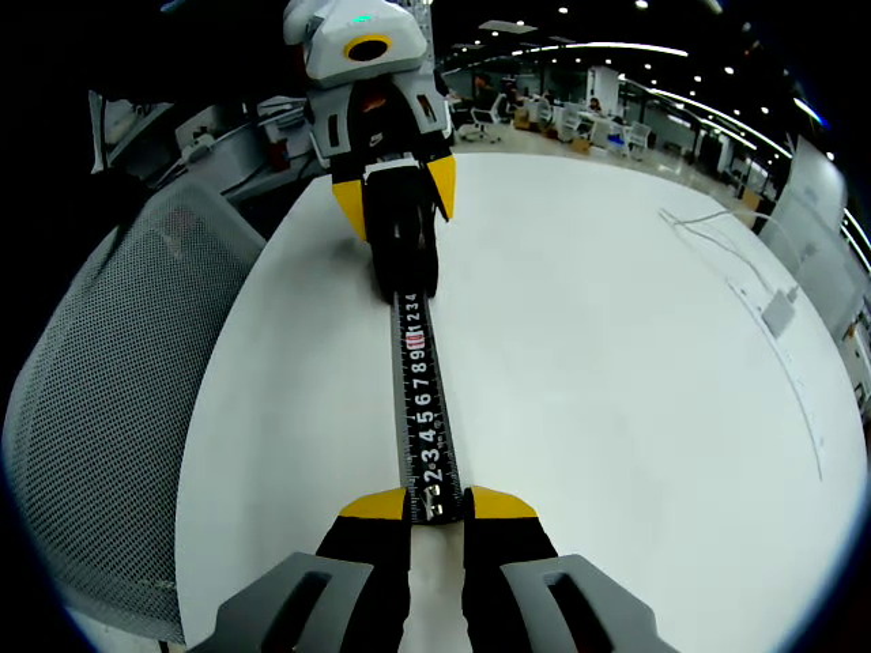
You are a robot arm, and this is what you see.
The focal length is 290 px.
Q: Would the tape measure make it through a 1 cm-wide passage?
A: No
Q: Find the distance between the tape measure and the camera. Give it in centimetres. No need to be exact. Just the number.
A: 12
